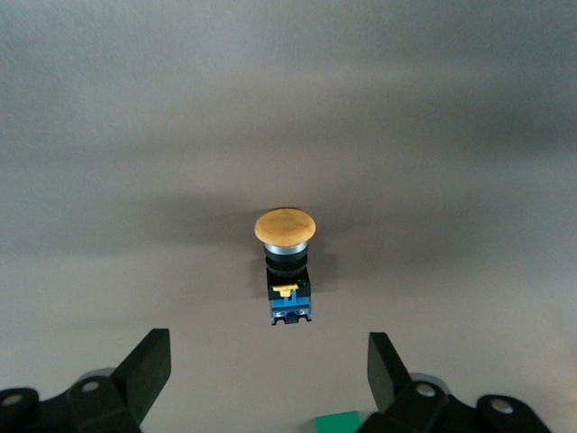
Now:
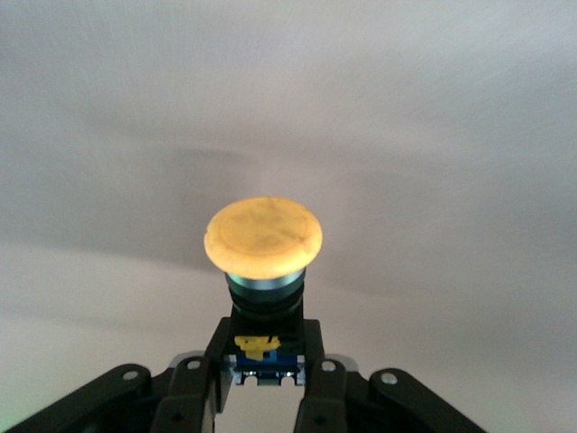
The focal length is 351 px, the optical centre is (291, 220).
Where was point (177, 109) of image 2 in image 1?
[235, 137]
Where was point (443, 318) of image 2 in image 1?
[478, 264]
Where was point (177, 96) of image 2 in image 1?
[233, 127]
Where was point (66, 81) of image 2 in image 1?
[136, 133]
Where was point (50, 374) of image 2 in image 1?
hidden
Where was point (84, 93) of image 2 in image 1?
[152, 140]
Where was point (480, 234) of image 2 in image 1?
[501, 188]
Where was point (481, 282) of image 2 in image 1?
[506, 227]
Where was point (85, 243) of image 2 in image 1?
[165, 266]
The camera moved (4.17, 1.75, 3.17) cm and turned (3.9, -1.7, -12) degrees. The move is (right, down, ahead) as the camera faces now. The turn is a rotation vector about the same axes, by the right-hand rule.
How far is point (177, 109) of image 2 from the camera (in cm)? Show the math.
In image 1: (235, 137)
Lens distortion: small
Without the rotation = (235, 137) rotated by (-3.9, 1.7, 12) degrees = (262, 153)
Disparity in x = 262 - 177 = 85 px
Pixels from centre = 262 - 291 = -29 px
Depth = (focal length × move right - pixels from centre × move ahead) / disparity = (351 × 4.17 - (-29) × 3.17) / 85 = (1463.67 - (-91.93)) / 85 = 1555.6 / 85 = 18.3 cm
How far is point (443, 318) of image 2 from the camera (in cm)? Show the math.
In image 1: (478, 264)
Lens distortion: small
Without the rotation = (478, 264) rotated by (-3.9, 1.7, 12) degrees = (478, 330)
Disparity in x = 478 - 443 = 35 px
Pixels from centre = 478 - 291 = 187 px
Depth = (focal length × move right - pixels from centre × move ahead) / disparity = (351 × 4.17 - 187 × 3.17) / 35 = (1463.67 - 592.79) / 35 = 870.88 / 35 = 24.9 cm
